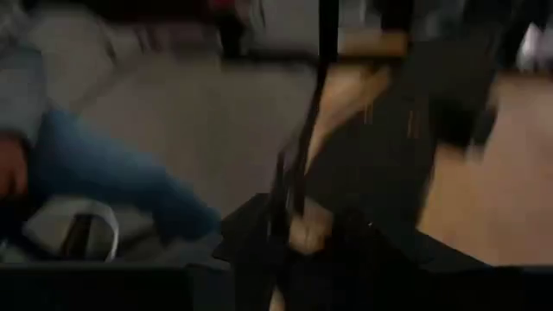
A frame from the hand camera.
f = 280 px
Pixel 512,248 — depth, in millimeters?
305 mm

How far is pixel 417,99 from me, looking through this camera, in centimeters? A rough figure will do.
13 cm

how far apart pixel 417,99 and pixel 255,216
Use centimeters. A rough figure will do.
9 cm

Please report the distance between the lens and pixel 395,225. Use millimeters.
75 mm

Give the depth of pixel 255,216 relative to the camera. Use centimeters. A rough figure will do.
8 cm

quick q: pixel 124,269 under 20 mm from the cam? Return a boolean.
false

